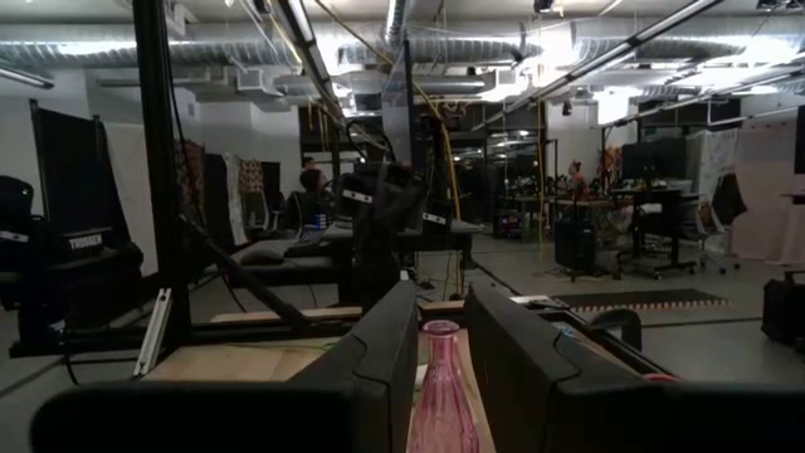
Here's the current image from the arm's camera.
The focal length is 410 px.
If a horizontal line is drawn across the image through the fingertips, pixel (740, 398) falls below it.
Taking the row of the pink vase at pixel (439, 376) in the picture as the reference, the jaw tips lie above it.
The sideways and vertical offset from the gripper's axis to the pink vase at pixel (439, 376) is 1.8 centimeters to the right and 19.0 centimeters down.
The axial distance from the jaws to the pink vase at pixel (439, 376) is 19.2 centimeters.
